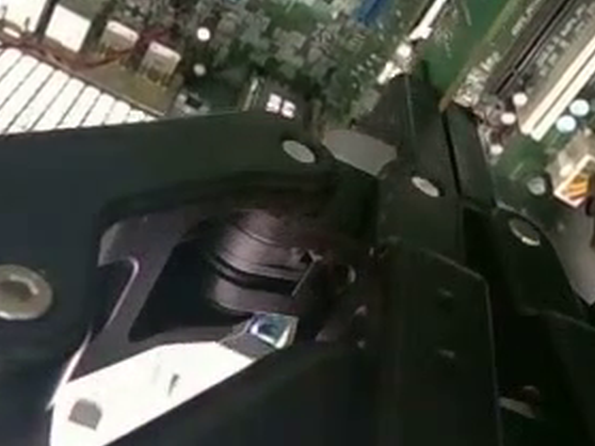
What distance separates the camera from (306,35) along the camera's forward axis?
34.1 centimetres

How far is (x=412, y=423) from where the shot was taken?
76mm

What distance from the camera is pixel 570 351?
0.097 metres

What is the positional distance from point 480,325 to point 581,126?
280 millimetres

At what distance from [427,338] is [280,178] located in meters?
0.032

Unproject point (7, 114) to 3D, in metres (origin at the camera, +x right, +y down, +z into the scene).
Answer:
(-0.096, -0.037, 0.288)

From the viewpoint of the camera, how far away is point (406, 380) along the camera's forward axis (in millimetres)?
81

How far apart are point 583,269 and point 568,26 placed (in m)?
0.098

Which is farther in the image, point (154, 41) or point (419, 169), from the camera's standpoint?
point (154, 41)

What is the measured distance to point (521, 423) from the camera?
94mm

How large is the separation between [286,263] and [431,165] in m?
0.033

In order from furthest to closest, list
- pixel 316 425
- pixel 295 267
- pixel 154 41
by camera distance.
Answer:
pixel 154 41, pixel 295 267, pixel 316 425

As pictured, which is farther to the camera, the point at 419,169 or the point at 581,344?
the point at 419,169

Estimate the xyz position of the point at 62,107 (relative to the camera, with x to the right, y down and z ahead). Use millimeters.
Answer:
(-83, -41, 306)

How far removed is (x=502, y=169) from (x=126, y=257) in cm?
29.3

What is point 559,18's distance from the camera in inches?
12.39

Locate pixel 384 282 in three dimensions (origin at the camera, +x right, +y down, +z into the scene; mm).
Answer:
(10, 7, 96)

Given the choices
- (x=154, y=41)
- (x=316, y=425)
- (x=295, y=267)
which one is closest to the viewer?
(x=316, y=425)

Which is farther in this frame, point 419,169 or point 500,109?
point 500,109

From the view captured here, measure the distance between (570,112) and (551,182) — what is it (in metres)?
0.039

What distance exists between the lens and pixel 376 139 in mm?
148

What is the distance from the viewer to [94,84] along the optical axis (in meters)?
0.324

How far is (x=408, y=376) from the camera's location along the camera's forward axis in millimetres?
81
